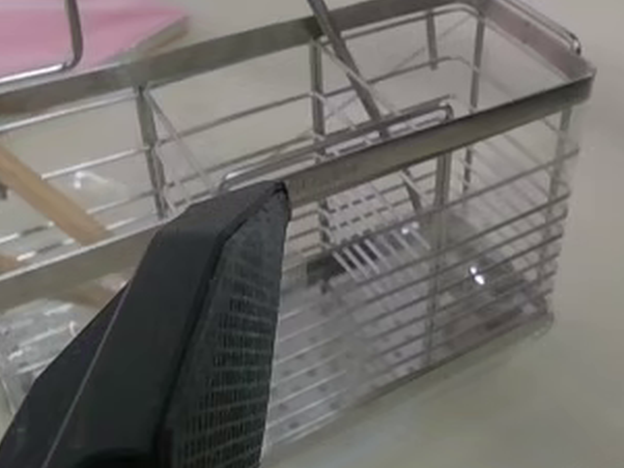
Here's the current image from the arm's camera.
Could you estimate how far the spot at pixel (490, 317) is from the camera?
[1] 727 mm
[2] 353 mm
2
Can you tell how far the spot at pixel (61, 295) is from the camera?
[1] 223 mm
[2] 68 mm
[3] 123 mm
1
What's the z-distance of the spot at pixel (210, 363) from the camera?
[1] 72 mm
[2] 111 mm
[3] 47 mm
1
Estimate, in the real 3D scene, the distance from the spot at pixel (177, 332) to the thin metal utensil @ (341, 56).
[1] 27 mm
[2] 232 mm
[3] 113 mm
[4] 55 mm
2
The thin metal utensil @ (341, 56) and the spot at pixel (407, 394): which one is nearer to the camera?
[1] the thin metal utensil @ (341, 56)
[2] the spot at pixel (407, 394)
1
